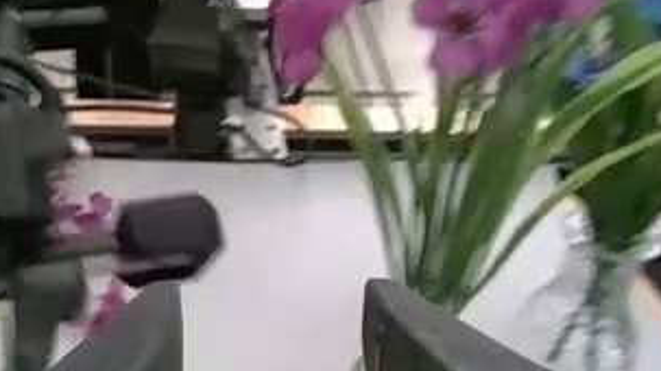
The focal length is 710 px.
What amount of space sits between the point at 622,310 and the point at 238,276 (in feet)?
0.881

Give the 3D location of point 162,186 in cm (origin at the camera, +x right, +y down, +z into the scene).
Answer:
(-16.2, 0.1, 66.4)

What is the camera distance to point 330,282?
56.5cm

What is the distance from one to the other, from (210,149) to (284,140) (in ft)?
0.278

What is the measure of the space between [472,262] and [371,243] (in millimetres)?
349

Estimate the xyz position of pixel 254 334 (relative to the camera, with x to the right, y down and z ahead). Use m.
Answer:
(-0.056, 0.106, 0.501)

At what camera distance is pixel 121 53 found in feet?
3.273

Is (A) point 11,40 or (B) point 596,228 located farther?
(B) point 596,228

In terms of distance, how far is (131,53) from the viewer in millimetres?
994

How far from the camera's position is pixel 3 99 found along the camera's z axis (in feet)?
0.856

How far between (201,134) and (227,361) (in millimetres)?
291

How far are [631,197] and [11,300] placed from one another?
308mm

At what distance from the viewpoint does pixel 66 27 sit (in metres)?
0.982

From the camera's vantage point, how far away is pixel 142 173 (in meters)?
0.680

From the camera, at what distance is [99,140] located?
0.721 meters

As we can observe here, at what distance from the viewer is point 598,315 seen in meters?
0.428

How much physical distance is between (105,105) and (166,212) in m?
0.571

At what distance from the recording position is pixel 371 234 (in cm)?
63.2

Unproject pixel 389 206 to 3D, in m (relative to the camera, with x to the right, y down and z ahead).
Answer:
(0.021, 0.008, 0.277)
